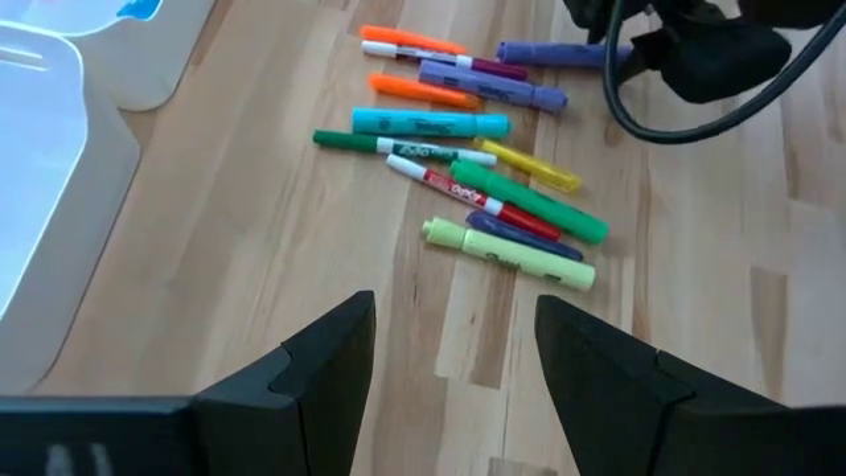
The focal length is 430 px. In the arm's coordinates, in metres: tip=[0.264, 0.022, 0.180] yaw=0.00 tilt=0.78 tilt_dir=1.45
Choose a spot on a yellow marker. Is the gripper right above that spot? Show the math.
Yellow marker: pixel (562, 179)
Going straight down, the gripper lands at: (409, 386)
Gap right in the picture: about 0.112 m
Gap up in the picture: about 0.149 m
Picture right, in the arm's axes = (cos(yaw), sin(yaw)) = (cos(0.00), sin(0.00)) = (1.000, 0.000)
Picture up, in the arm's axes = (-sin(yaw), cos(yaw)) = (0.000, 1.000)
Move = gap right * picture right + gap up * picture up = 0.112 * (1.000, 0.000) + 0.149 * (0.000, 1.000) = (0.112, 0.149) m
New position = tip + move = (0.264, 0.022) + (0.112, 0.149) = (0.376, 0.171) m
Distance to move = sqrt(0.112^2 + 0.149^2) = 0.186 m
Lined up (within 0.02 m)? 0.186 >= 0.02, so no
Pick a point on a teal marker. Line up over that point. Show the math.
Teal marker: pixel (374, 120)
Going straight down, the gripper lands at: (409, 386)
Gap right in the picture: about -0.031 m
Gap up in the picture: about 0.183 m
Picture right, in the arm's axes = (cos(yaw), sin(yaw)) = (cos(0.00), sin(0.00)) = (1.000, 0.000)
Picture up, in the arm's axes = (-sin(yaw), cos(yaw)) = (0.000, 1.000)
Move = gap right * picture right + gap up * picture up = -0.031 * (1.000, 0.000) + 0.183 * (0.000, 1.000) = (-0.031, 0.183) m
New position = tip + move = (0.264, 0.022) + (-0.031, 0.183) = (0.233, 0.205) m
Distance to move = sqrt((-0.031)^2 + 0.183^2) = 0.186 m
Lined up before the move (within 0.02 m)? 0.186 >= 0.02, so no
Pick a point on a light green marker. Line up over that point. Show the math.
Light green marker: pixel (524, 258)
Going straight down, the gripper lands at: (409, 386)
Gap right in the picture: about 0.076 m
Gap up in the picture: about 0.083 m
Picture right, in the arm's axes = (cos(yaw), sin(yaw)) = (cos(0.00), sin(0.00)) = (1.000, 0.000)
Picture up, in the arm's axes = (-sin(yaw), cos(yaw)) = (0.000, 1.000)
Move = gap right * picture right + gap up * picture up = 0.076 * (1.000, 0.000) + 0.083 * (0.000, 1.000) = (0.076, 0.083) m
New position = tip + move = (0.264, 0.022) + (0.076, 0.083) = (0.340, 0.105) m
Distance to move = sqrt(0.076^2 + 0.083^2) = 0.113 m
Lined up before the move (within 0.02 m)? 0.113 >= 0.02, so no
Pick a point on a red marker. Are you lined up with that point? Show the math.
Red marker: pixel (506, 212)
Going straight down, the gripper lands at: (409, 386)
Gap right in the picture: about 0.067 m
Gap up in the picture: about 0.118 m
Picture right, in the arm's axes = (cos(yaw), sin(yaw)) = (cos(0.00), sin(0.00)) = (1.000, 0.000)
Picture up, in the arm's axes = (-sin(yaw), cos(yaw)) = (0.000, 1.000)
Move = gap right * picture right + gap up * picture up = 0.067 * (1.000, 0.000) + 0.118 * (0.000, 1.000) = (0.067, 0.118) m
New position = tip + move = (0.264, 0.022) + (0.067, 0.118) = (0.331, 0.140) m
Distance to move = sqrt(0.067^2 + 0.118^2) = 0.136 m
Lined up (within 0.02 m)? 0.136 >= 0.02, so no
